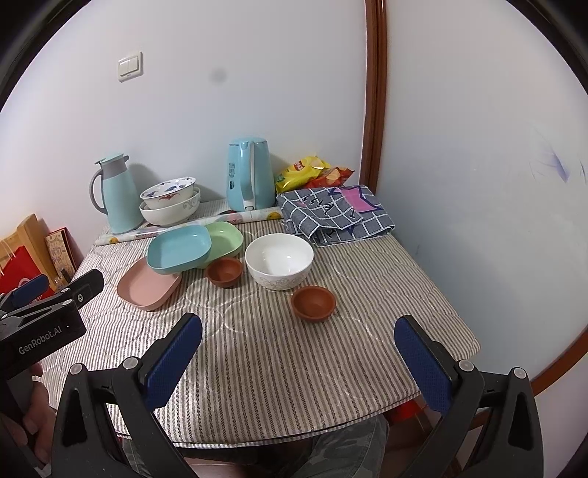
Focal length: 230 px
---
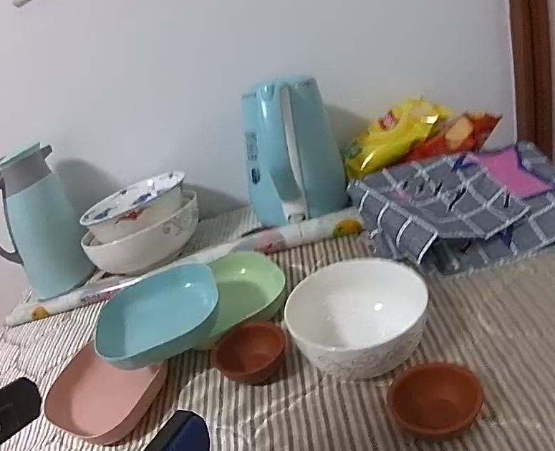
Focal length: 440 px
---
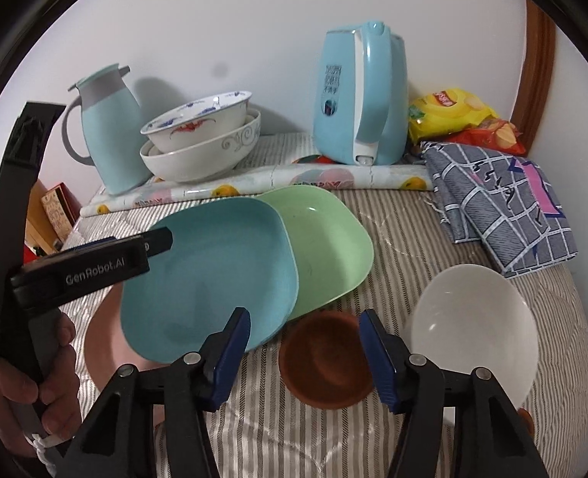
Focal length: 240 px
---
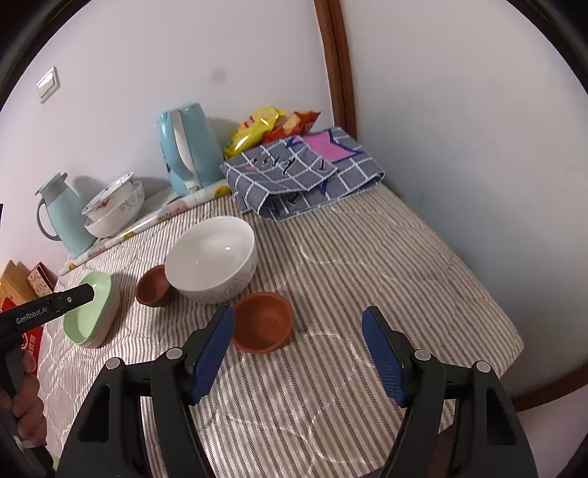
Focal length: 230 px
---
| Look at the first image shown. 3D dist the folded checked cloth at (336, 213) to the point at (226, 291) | 329 mm |
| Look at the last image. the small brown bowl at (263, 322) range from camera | 239 mm |
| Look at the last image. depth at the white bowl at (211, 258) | 299 mm |
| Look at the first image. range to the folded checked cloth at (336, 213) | 565 mm |
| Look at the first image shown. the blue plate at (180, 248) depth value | 441 mm |
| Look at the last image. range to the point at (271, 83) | 484 mm |
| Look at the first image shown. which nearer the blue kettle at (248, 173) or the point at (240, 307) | The point at (240, 307) |
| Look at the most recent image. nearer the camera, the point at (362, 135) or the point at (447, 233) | The point at (447, 233) |
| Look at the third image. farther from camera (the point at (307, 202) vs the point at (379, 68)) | The point at (307, 202) |
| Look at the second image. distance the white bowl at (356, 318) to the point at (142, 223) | 340 mm |
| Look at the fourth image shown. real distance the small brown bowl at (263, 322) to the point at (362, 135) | 579 mm |
